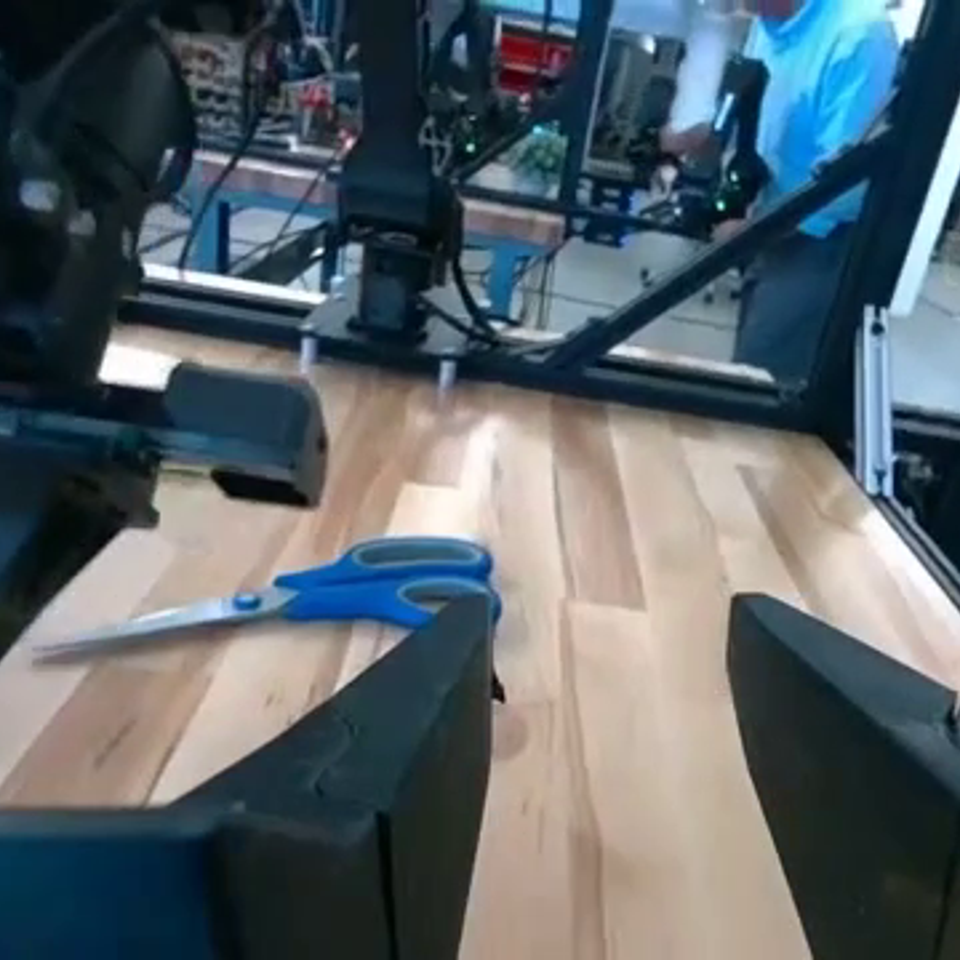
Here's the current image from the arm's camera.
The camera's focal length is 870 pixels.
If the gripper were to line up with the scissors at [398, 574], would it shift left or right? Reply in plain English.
Left for the scissors at [398, 574].
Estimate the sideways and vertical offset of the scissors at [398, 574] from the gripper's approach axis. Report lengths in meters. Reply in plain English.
Move the gripper 0.079 m to the left and 0.113 m down.
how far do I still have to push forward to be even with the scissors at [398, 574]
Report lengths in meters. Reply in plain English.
0.254 m more.
